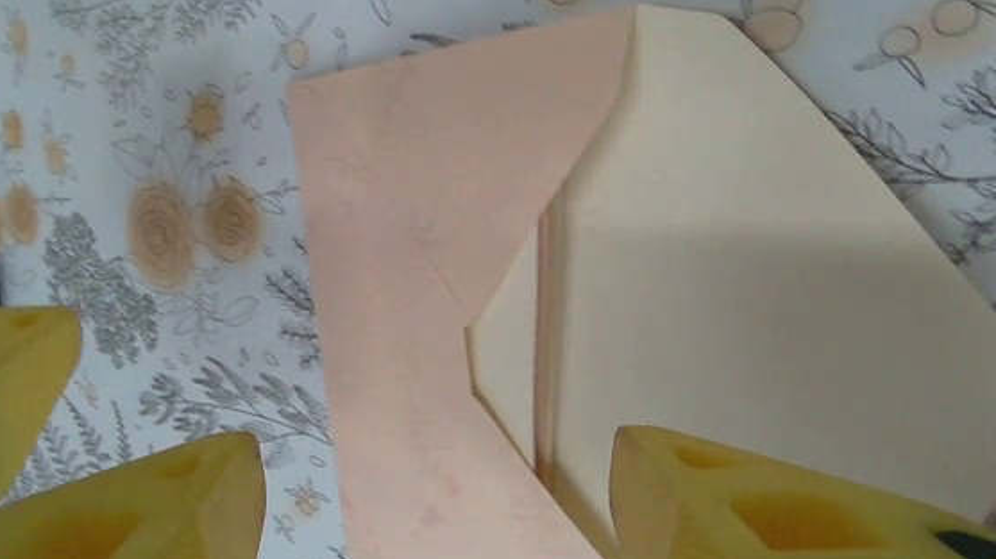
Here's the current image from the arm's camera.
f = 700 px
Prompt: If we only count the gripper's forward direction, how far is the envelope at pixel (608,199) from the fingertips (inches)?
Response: approximately 3.1 in

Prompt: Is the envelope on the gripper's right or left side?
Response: right

